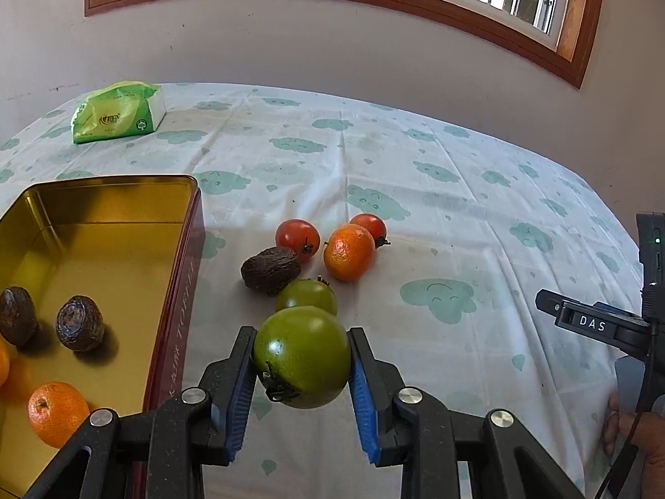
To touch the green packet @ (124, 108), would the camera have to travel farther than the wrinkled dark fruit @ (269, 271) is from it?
yes
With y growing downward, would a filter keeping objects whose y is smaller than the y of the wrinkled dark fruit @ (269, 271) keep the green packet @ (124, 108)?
yes
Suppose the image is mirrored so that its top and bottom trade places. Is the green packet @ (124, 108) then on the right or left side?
left
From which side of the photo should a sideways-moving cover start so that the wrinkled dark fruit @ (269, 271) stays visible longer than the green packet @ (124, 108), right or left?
left
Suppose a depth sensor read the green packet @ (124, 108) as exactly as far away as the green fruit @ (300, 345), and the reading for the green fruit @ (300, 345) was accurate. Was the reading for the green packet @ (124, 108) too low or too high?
too low
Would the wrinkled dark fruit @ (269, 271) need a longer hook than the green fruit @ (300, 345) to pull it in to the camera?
yes
